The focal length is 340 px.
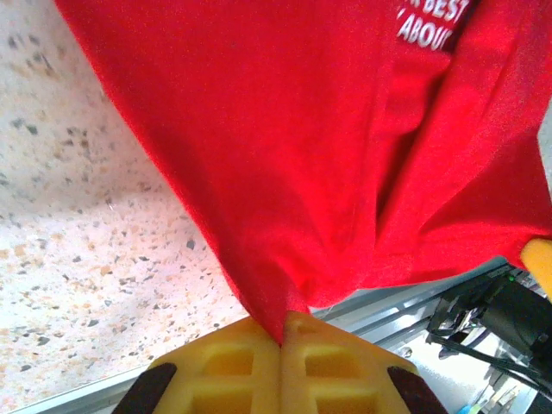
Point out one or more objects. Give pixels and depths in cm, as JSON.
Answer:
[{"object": "red t-shirt", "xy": [293, 147], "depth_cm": 12.9}, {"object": "white lettering", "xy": [430, 27], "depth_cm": 14.3}]

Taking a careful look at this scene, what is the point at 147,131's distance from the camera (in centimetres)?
10.0

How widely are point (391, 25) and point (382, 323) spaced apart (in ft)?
0.743

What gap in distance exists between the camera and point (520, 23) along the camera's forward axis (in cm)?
15.6

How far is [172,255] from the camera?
135 millimetres

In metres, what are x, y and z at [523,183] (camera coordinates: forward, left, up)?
(0.213, -0.159, 0.015)

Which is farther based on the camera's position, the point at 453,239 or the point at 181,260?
the point at 453,239

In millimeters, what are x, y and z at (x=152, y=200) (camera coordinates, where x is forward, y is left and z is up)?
(119, 44, 2)

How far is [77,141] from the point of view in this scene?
0.098 metres

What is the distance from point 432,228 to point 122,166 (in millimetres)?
172

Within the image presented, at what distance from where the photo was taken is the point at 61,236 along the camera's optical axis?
108 millimetres

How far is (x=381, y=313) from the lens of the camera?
10.39 inches

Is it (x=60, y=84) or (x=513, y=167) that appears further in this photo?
(x=513, y=167)

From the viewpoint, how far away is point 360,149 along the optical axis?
14.1cm

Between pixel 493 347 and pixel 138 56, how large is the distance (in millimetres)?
662

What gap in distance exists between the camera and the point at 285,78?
11.6 centimetres

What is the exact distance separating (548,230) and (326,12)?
0.187 metres

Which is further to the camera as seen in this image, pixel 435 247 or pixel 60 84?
pixel 435 247
